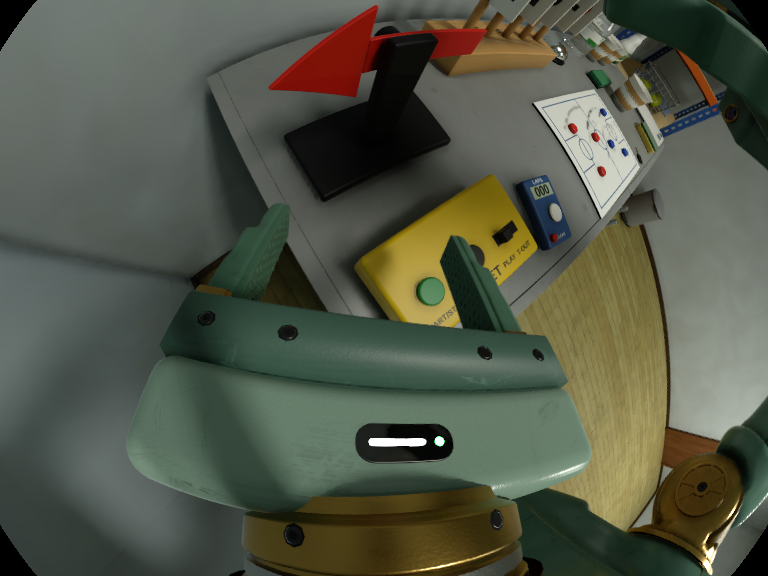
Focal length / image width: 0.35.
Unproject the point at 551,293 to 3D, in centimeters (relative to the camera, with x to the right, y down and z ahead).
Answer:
(93.1, 3.1, 131.5)

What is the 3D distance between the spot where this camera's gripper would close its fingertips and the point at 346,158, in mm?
146

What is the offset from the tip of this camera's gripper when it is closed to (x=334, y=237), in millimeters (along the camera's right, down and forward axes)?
(-40, -19, 110)

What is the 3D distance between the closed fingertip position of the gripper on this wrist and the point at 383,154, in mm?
155

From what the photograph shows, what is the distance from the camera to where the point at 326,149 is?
247 mm

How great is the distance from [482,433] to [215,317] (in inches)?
2.57

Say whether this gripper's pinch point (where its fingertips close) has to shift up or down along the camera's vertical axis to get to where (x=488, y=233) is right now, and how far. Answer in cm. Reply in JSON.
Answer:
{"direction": "up", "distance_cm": 2.1}

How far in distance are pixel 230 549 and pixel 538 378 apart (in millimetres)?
606

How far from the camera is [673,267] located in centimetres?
144.8

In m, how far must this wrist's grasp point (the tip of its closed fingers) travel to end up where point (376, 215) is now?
0.13

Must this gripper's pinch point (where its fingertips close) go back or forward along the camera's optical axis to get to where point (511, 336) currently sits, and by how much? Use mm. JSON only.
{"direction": "back", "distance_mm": 73}

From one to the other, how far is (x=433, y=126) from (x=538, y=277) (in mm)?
229

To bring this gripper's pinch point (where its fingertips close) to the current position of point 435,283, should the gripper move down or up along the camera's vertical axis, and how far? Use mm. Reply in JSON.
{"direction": "down", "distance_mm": 27}

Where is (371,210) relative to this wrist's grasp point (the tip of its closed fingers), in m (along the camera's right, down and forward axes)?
(-0.005, -0.048, 0.120)

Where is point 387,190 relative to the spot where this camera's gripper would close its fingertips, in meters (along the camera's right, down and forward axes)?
(0.012, -0.072, 0.124)

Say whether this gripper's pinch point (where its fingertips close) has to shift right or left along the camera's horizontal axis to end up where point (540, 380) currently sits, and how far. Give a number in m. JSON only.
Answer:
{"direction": "right", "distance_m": 0.052}

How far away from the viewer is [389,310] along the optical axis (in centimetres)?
23.4

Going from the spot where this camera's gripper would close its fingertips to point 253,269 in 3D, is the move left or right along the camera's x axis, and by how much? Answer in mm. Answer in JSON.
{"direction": "left", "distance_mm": 39}

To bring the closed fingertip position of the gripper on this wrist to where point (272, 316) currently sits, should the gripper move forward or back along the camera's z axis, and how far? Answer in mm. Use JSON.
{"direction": "back", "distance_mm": 89}

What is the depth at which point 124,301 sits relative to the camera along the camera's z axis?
0.43 metres
